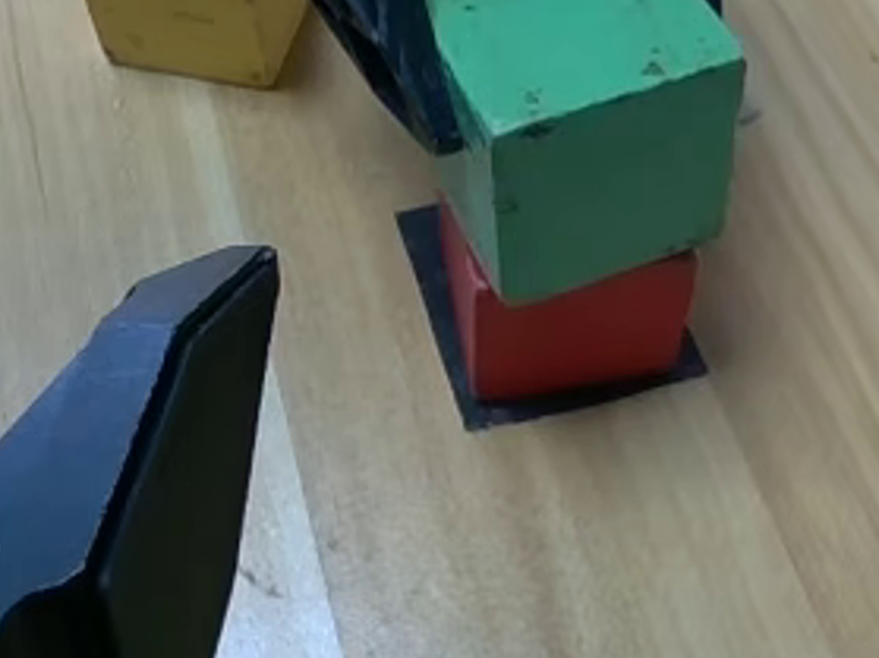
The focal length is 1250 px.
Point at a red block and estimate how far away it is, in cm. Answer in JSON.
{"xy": [600, 332], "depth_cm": 22.3}
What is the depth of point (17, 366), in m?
0.231
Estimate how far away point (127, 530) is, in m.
0.083
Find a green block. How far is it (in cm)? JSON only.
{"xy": [593, 70], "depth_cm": 18.3}
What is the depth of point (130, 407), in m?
0.092
